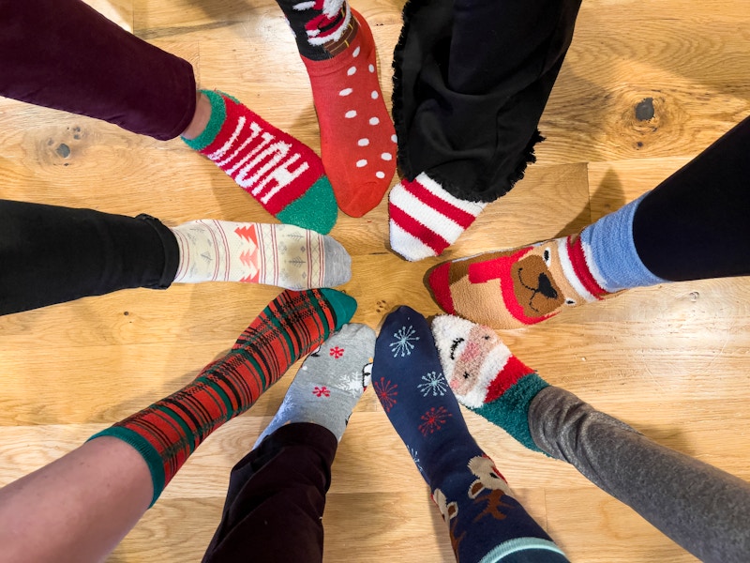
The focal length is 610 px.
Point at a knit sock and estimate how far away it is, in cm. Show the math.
Location: (232, 379)
Endpoints: (142, 454), (340, 293)
Span in the image = √((340 - 142)² + (454 - 293)²) = 255 px
Physical span ≈ 32.0 cm
Distance from the camera = focal length × physical span / span in the image = 610 × 32.0 / 255 = 76.5 cm
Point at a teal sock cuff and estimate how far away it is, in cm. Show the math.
Location: (143, 451)
Endpoints: (114, 426), (164, 485)
Span in the image = √((164 - 114)² + (485 - 426)²) = 77 px
Physical span ≈ 7.4 cm
Distance from the camera = focal length × physical span / span in the image = 610 × 7.4 / 77 = 58.6 cm
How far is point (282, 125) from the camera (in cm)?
83.9
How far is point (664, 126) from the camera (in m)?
0.82
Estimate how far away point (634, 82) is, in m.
0.82
